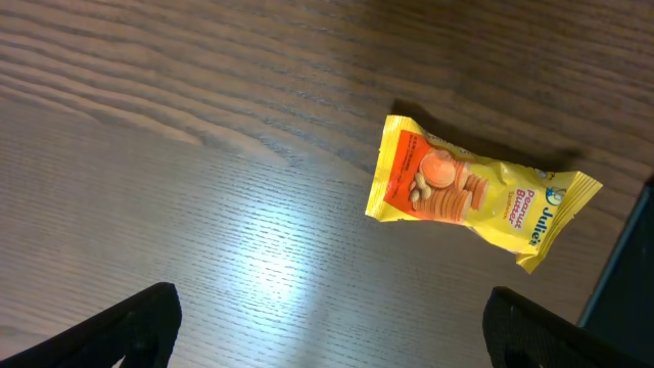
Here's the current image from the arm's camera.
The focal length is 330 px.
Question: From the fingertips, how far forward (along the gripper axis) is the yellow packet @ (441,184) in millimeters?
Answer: 98 mm

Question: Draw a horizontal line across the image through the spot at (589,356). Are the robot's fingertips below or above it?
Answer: above

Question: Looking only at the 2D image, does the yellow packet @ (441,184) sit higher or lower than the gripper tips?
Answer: higher

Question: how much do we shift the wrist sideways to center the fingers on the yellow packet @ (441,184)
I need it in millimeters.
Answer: 64 mm to the right

